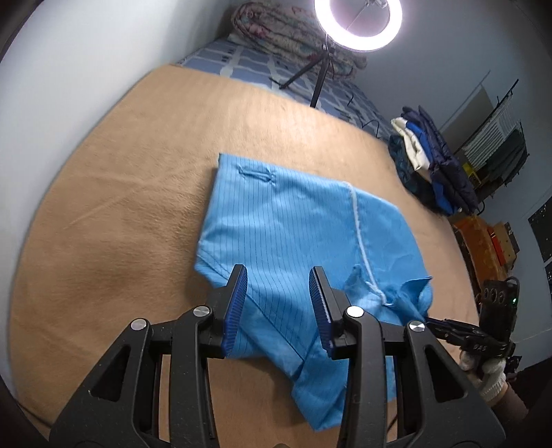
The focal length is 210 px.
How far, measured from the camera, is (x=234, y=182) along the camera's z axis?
0.226 metres

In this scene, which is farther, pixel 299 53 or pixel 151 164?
pixel 299 53

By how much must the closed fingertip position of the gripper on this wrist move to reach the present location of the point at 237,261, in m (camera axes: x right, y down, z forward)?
(-0.036, 0.003, 0.051)

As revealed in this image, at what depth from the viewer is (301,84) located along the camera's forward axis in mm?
650

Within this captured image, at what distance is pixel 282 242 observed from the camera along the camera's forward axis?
0.695 ft

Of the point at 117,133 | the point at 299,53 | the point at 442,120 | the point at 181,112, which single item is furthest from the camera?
the point at 442,120

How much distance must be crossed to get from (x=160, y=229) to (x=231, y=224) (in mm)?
70

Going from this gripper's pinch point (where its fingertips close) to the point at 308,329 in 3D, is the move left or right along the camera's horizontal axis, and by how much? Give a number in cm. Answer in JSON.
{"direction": "right", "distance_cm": 2.7}

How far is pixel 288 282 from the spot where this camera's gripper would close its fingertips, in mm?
62

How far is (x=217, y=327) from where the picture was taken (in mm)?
71

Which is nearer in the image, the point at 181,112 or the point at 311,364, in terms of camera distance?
the point at 311,364

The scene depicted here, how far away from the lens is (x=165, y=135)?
0.790 ft

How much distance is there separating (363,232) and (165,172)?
0.851 ft

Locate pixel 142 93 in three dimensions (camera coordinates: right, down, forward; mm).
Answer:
(-241, -221, 266)

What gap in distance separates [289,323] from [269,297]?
0.029 m

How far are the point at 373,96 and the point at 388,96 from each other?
6.09 inches

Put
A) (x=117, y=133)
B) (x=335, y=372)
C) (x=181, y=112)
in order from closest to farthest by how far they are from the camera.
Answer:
1. (x=335, y=372)
2. (x=117, y=133)
3. (x=181, y=112)

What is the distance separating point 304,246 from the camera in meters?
0.221

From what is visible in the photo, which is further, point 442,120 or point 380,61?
point 442,120

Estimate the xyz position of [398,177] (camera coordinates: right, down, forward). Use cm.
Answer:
(34.3, -11.7, 52.2)

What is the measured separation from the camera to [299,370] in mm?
144

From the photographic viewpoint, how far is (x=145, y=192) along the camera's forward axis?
189 mm

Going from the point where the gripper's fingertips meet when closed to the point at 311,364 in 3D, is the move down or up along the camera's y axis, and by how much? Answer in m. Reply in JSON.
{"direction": "down", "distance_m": 0.086}

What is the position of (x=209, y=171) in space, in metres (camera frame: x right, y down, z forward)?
(-0.083, -0.056, 0.243)

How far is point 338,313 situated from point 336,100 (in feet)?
2.884

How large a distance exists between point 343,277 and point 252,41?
3.477 ft

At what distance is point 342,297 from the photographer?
8.9 cm
